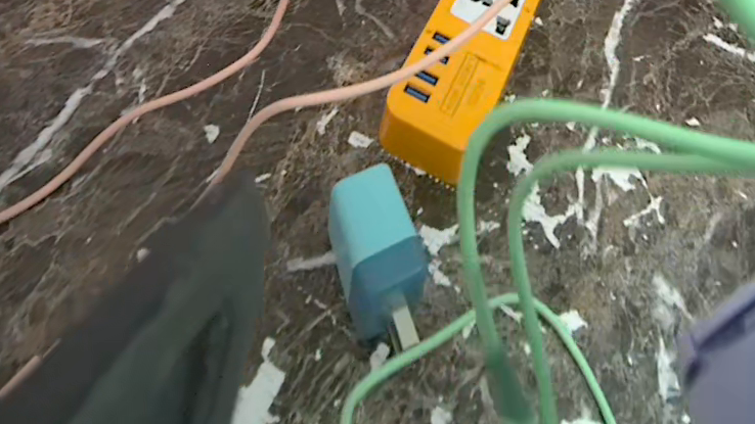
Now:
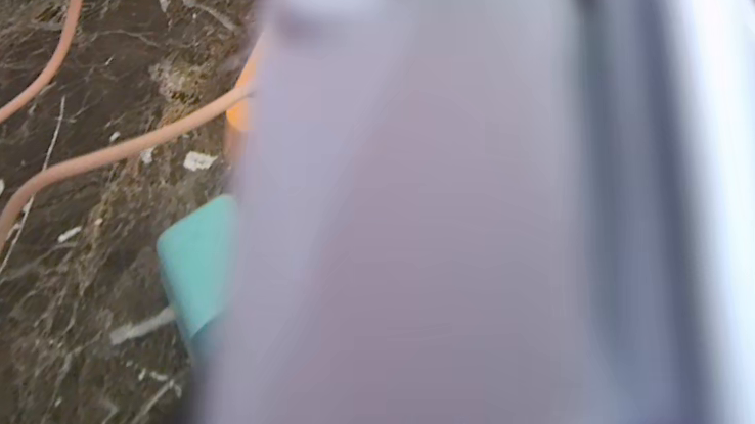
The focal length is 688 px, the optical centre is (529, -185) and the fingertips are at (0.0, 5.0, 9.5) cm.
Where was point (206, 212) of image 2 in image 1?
[362, 177]
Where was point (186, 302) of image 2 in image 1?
[347, 245]
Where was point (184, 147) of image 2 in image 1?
[349, 127]
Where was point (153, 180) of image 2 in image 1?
[325, 148]
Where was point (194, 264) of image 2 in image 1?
[355, 215]
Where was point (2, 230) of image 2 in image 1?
[217, 163]
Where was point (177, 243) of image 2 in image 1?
[342, 197]
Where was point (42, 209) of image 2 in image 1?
[244, 154]
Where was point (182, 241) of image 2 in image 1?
[346, 196]
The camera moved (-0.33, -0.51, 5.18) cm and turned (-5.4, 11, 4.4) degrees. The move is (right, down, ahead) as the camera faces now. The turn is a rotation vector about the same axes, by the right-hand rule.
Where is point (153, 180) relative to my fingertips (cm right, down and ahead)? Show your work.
Same point in image 1: (325, 148)
Lens distortion: small
With the camera's turn undone = (325, 148) rotated by (5.4, -11, -4.4) degrees = (209, 112)
Parallax in y = 112 - 180 = -68 px
Pixels from centre = 112 - (-185) = 297 px
Depth = (focal length · move down - pixels from centre · move ahead) / parallax = (688 · (-0.51) - 297 · 5.18) / (-68) = (-350.88 - 1538.46) / (-68) = -1889.34 / (-68) = 27.8 cm
Right of the camera ≈ -15.1 cm
Down from the camera ≈ 13.8 cm
Offset = (right, down, depth) - fingertips = (-15.1, 13.8, 27.8) - (0.0, 5.0, 9.5) = (-15.1, 8.8, 18.3) cm
Would closing now pinch that exact spot? no
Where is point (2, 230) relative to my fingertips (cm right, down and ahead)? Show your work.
Same point in image 1: (217, 163)
Lens distortion: small
With the camera's turn undone = (217, 163) rotated by (5.4, -11, -4.4) degrees = (89, 146)
Parallax in x = 89 - 2 = 87 px
Pixels from centre = 89 - 529 = -440 px
Depth = (focal length · move right - pixels from centre · move ahead) / parallax = (688 · (-0.33) - (-440) · 5.18) / 87 = (-227.04 - (-2279.2)) / 87 = 2052.16 / 87 = 23.6 cm
Right of the camera ≈ -18.1 cm
Down from the camera ≈ 13.4 cm
Offset = (right, down, depth) - fingertips = (-18.1, 13.4, 23.6) - (0.0, 5.0, 9.5) = (-18.1, 8.4, 14.1) cm
Would closing now pinch that exact spot? no
